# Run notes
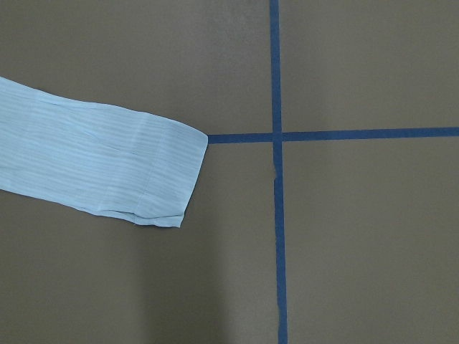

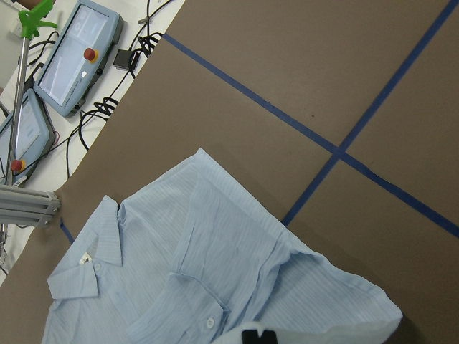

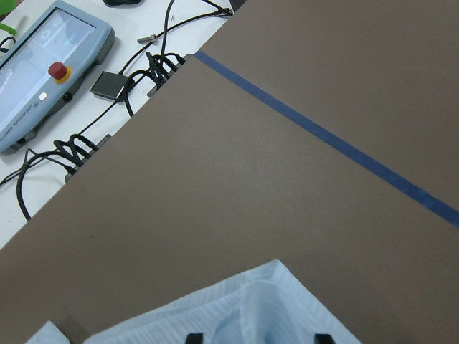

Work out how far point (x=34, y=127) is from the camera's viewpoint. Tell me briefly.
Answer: About 56.4 cm from the camera.
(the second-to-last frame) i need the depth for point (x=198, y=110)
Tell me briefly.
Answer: Maybe 52.7 cm.
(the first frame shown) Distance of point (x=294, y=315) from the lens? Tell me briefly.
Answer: Depth: 35.1 cm.
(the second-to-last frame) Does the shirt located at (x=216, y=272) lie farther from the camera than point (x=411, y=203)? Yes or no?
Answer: Yes
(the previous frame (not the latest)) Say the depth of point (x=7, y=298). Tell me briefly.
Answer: Point (x=7, y=298) sits about 66.7 cm away.
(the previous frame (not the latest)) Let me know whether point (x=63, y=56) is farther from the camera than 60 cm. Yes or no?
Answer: Yes
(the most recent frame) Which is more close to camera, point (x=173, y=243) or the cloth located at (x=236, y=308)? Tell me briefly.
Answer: The cloth located at (x=236, y=308), it seems.
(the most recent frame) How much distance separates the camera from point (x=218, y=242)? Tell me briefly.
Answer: Roughly 27.7 cm from the viewpoint.
